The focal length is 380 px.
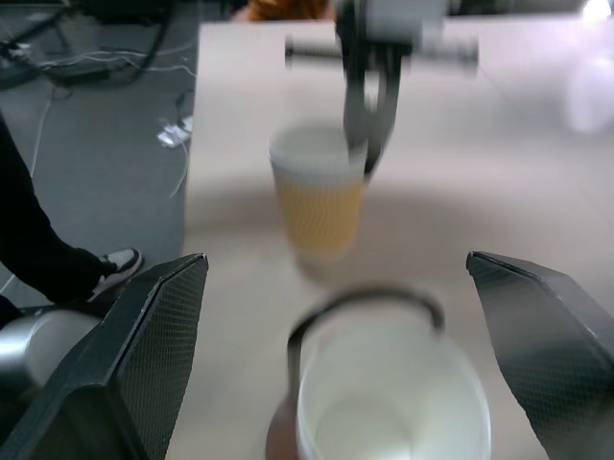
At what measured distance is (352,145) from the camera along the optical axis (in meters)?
0.26

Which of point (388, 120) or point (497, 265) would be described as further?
point (388, 120)

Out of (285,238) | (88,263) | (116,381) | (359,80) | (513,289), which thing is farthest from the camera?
(88,263)

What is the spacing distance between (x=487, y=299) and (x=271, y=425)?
0.19 m

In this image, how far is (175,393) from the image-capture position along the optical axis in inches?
2.98

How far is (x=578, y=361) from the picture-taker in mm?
63

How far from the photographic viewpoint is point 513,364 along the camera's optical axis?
80mm

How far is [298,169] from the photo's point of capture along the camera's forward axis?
0.803 ft

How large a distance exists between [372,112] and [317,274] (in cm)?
13.2

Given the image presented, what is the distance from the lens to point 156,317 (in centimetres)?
6.9

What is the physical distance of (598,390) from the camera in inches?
2.42

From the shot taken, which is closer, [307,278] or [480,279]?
[480,279]

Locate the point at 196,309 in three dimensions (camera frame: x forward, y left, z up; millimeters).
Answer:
(93, 26, -19)

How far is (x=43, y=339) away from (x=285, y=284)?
0.26 m

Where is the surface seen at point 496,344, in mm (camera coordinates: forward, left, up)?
(87, -45, -26)

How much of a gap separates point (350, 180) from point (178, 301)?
7.45 inches

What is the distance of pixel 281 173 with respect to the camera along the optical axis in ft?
0.83

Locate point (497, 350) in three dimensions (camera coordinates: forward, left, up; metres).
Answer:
(0.087, -0.045, -0.028)

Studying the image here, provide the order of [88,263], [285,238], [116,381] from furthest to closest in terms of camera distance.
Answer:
[88,263] > [285,238] > [116,381]

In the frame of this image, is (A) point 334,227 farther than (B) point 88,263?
No

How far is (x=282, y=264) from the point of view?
0.31m

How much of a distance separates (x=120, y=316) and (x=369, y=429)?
215 millimetres
